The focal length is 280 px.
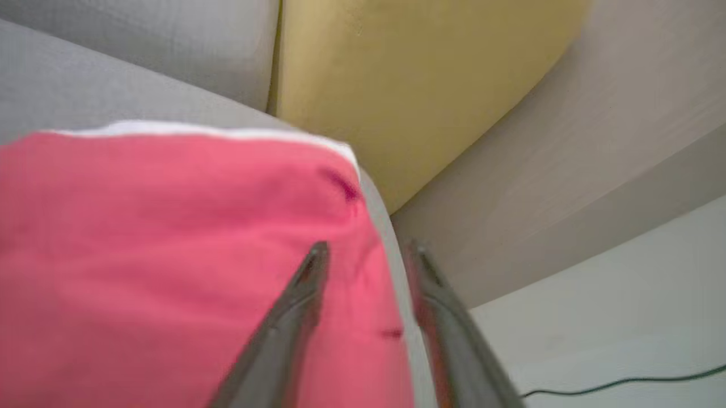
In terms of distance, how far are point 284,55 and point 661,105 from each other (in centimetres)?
53.5

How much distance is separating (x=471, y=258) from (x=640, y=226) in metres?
0.255

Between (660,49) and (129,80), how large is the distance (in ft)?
1.895

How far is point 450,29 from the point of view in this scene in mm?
320

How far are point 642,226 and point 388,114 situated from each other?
1.423 ft

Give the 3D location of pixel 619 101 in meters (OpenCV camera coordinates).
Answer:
(0.335, -0.164, 0.352)

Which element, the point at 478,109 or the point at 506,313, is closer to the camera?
the point at 478,109

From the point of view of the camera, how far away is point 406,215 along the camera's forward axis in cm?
65.8

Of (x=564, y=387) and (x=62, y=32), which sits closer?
(x=62, y=32)

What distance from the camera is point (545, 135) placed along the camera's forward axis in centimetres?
42.7

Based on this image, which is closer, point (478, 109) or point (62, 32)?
point (62, 32)

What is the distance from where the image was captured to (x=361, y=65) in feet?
1.161

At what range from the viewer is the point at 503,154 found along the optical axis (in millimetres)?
477

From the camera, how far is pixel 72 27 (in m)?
0.282

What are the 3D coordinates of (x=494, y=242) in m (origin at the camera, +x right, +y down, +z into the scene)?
(0.220, 0.027, 0.469)

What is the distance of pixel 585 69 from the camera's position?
39.0cm

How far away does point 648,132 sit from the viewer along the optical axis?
12.69 inches
